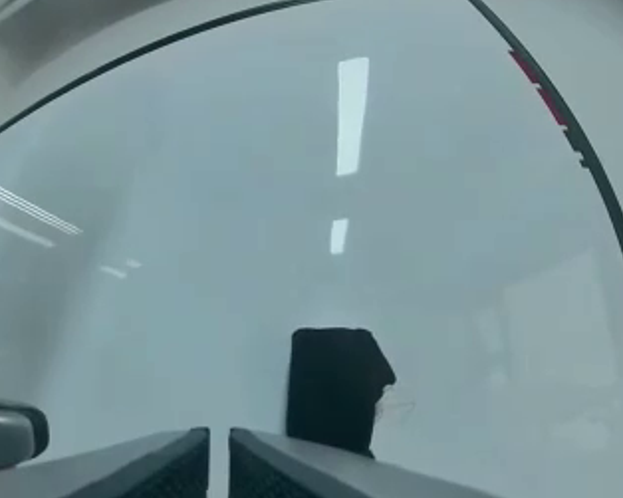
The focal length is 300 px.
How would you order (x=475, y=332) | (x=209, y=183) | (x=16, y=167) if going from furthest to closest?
(x=16, y=167), (x=209, y=183), (x=475, y=332)

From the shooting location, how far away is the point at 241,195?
28.2 centimetres

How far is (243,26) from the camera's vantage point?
1.257 ft

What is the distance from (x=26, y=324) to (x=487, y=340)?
1.537ft

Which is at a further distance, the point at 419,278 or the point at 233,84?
the point at 233,84

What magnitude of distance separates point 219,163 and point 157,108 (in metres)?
0.142

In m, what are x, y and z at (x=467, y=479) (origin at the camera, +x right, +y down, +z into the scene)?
(0.132, 0.167, 0.194)

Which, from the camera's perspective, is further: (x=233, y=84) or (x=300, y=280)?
(x=233, y=84)

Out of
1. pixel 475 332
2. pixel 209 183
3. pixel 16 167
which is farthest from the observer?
pixel 16 167

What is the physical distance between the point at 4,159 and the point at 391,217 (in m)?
0.611

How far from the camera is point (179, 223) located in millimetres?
274

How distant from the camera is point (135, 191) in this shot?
291 millimetres

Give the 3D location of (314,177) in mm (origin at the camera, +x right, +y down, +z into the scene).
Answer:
(4, -66, 285)

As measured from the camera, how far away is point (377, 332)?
235 millimetres

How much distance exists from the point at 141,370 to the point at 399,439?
0.223 m

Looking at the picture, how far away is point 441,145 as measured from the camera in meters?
0.294

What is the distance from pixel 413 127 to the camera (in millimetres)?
302

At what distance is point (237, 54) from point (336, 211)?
26.5 cm

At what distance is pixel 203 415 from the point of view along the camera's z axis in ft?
0.691

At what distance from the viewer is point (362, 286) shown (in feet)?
0.813

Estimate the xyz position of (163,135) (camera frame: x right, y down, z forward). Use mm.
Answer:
(-166, -140, 317)

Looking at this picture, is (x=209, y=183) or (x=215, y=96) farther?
(x=215, y=96)

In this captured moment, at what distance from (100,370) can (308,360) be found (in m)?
0.202
